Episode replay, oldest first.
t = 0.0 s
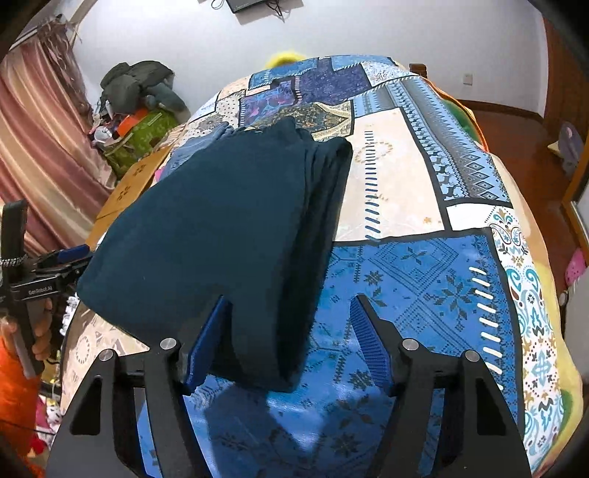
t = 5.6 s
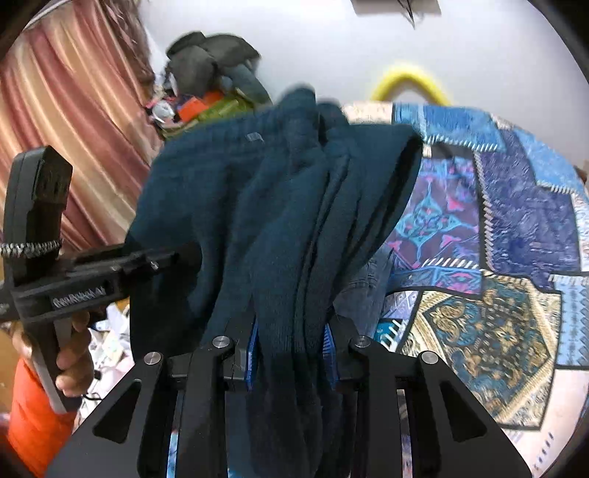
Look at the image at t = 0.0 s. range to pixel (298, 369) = 11.2 cm
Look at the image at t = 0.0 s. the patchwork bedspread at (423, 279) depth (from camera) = 13.2 cm
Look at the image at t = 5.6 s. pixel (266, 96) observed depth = 122.9 cm
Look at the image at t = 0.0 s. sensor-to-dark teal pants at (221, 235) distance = 15.4 cm
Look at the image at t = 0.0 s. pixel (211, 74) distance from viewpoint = 122.2 cm
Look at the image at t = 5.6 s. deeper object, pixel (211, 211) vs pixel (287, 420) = pixel (211, 211)
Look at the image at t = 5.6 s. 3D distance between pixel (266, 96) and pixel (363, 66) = 65.0 cm
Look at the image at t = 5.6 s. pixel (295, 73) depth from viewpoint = 105.4 cm
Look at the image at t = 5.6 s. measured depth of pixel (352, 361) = 7.0 cm
